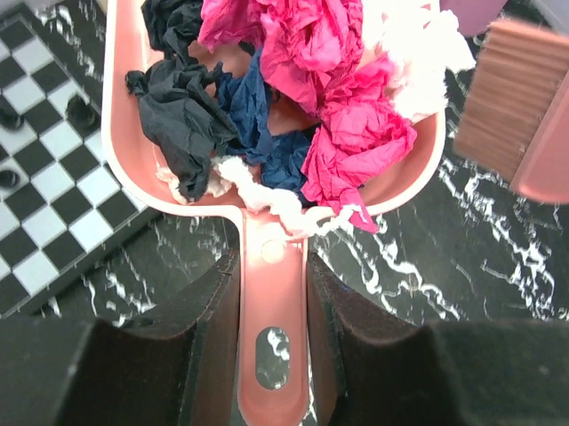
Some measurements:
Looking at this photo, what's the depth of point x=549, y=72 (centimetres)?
22.5 centimetres.
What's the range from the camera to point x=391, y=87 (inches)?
5.3 inches.
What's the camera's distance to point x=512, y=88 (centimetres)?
25.0 centimetres.
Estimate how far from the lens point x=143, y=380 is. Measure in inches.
1.8 inches.
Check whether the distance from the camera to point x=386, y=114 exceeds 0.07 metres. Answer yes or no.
Yes.
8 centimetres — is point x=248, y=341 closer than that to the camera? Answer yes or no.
No.
